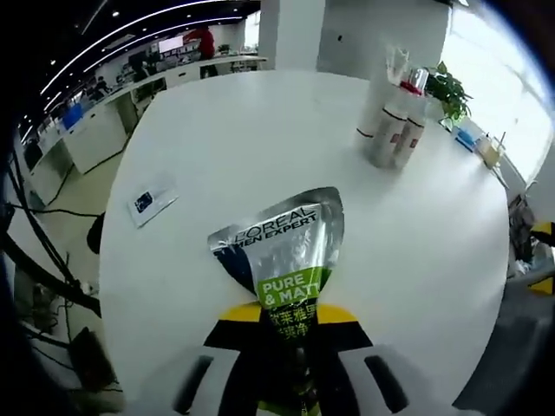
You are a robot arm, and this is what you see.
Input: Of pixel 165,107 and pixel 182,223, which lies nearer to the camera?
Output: pixel 182,223
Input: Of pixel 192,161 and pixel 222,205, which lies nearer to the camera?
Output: pixel 222,205
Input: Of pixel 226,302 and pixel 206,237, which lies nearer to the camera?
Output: pixel 226,302
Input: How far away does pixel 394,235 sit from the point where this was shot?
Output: roughly 168 mm
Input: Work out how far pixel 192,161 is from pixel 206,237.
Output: roughly 122 mm
